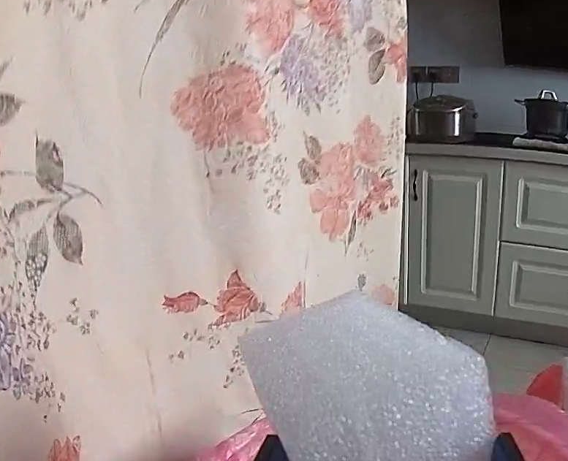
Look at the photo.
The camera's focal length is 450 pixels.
1. Report the depth value at the surface at (415, 307).
a: 187 centimetres b: 298 centimetres
a
2. camera to the surface at (534, 456) distance pls
a: 90 centimetres b: 184 centimetres c: 22 centimetres d: 44 centimetres
c
3. Which is the closer of the two, the surface at (331, 139) or the surface at (237, 165)?
a: the surface at (331, 139) b: the surface at (237, 165)
b
4. Which one's nearer, the surface at (77, 413) or the surface at (342, 389)?
a: the surface at (342, 389) b: the surface at (77, 413)
a
5. what is distance of the surface at (71, 407) to the camera
a: 24 centimetres b: 14 centimetres
a
